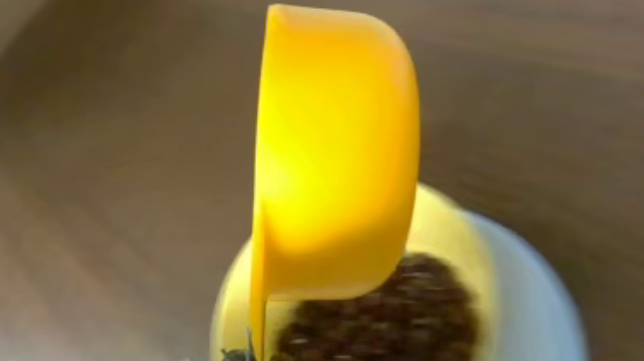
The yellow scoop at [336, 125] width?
3.2 centimeters.
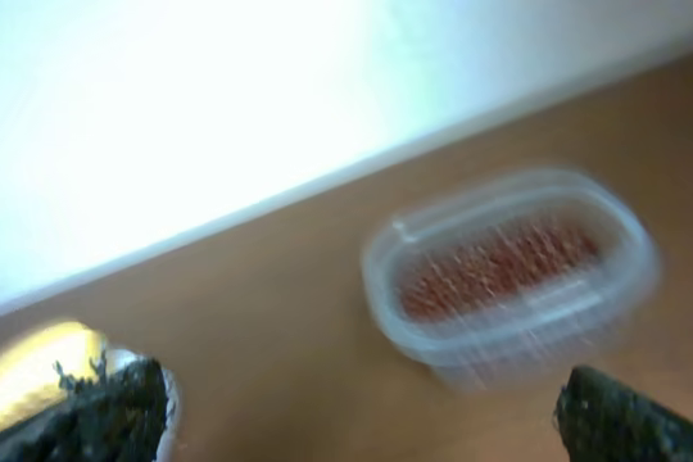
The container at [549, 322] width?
15.9 centimeters.
